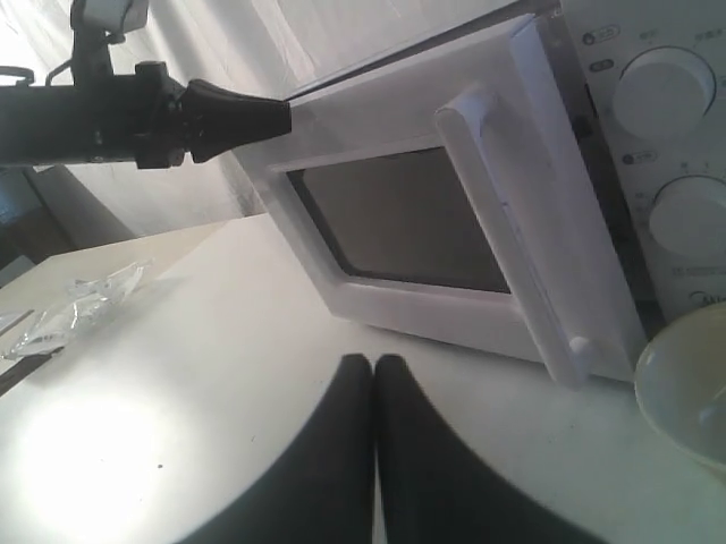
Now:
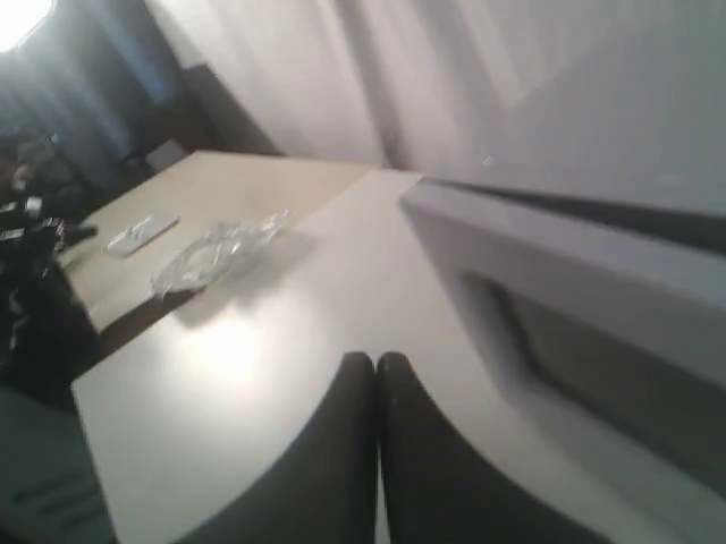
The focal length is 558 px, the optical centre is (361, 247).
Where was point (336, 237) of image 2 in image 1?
[195, 275]
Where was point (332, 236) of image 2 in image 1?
[192, 275]
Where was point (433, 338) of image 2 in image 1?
[283, 306]
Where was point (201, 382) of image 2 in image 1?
[63, 408]
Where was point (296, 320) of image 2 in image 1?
[159, 337]
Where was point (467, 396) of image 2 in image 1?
[311, 328]
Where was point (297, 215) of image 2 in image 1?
[157, 272]
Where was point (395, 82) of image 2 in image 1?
hidden
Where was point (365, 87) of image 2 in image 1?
hidden
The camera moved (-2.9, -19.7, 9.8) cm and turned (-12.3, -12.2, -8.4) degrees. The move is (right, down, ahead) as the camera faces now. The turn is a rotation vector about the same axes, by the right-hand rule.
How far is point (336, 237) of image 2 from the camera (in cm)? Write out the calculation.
Same point in image 1: (195, 275)
Lens distortion: small
Without the rotation = (195, 275) rotated by (12.3, 12.2, 8.4) degrees = (323, 140)
Disparity in y = 140 − 237 = -97 px
Pixels from centre = 140 − 247 = -107 px
Depth = (focal length × move down − pixels from centre × move ahead) / disparity = (558 × (-19.7) − (-107) × 9.8) / (-97) = (-10992.6 − (-1048.6)) / (-97) = -9944 / (-97) = 102.5 cm
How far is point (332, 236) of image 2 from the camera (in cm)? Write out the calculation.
Same point in image 1: (192, 275)
Lens distortion: small
Without the rotation = (192, 275) rotated by (12.3, 12.2, 8.4) degrees = (320, 140)
Disparity in y = 140 − 236 = -96 px
Pixels from centre = 140 − 247 = -107 px
Depth = (focal length × move down − pixels from centre × move ahead) / disparity = (558 × (-19.7) − (-107) × 9.8) / (-96) = (-10992.6 − (-1048.6)) / (-96) = -9944 / (-96) = 103.6 cm
